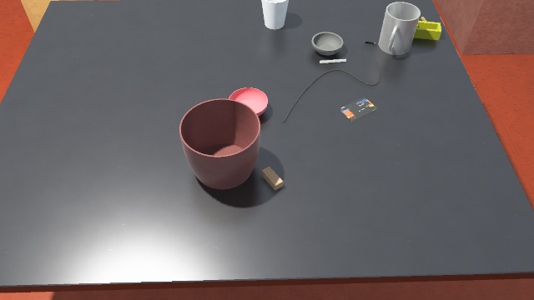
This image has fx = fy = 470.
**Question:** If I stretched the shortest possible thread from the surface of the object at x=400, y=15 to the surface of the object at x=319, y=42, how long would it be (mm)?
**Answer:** Roughly 114 millimetres.

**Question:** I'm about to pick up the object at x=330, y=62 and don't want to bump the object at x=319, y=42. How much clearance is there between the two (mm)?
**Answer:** Roughly 16 millimetres.

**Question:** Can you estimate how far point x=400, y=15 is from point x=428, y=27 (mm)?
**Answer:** Roughly 123 millimetres.

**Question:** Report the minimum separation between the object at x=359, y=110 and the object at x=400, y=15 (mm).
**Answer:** Roughly 181 millimetres.

